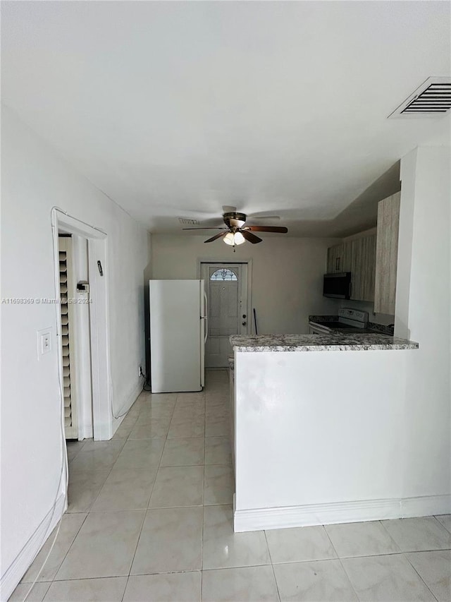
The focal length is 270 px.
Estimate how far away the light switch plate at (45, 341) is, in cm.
155.3
